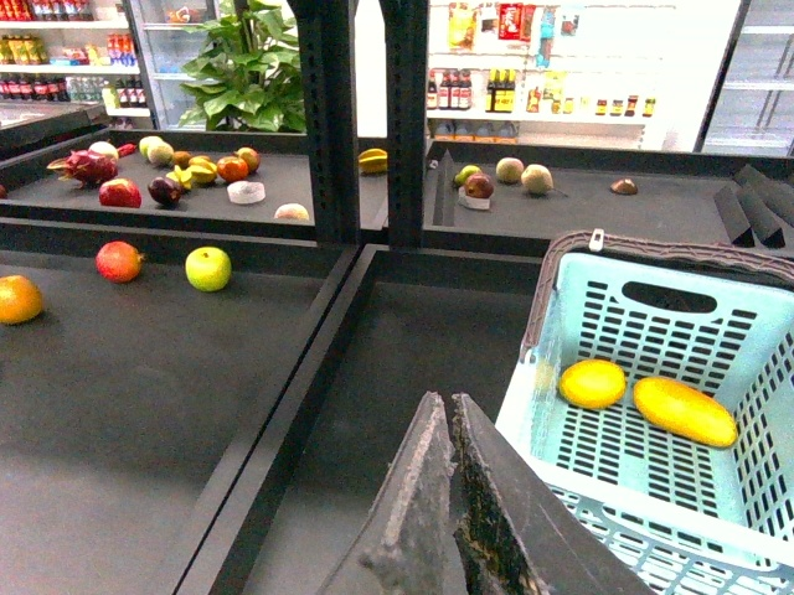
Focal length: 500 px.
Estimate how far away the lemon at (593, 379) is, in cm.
65.6
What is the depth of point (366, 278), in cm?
89.9
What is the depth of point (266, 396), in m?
0.613
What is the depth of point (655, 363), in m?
0.657
